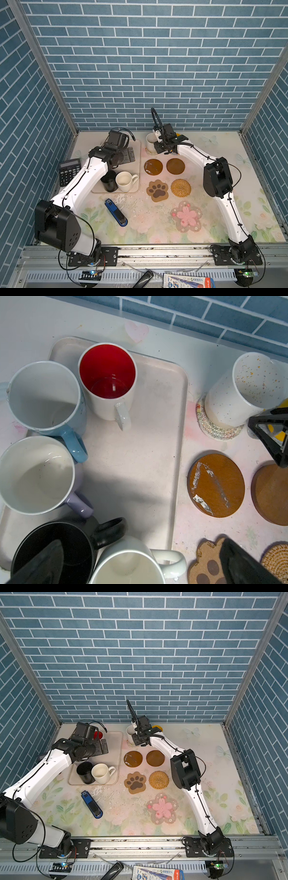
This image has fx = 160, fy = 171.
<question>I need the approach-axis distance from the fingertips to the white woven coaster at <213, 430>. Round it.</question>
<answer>24 centimetres</answer>
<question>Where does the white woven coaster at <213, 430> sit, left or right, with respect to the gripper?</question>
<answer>right</answer>
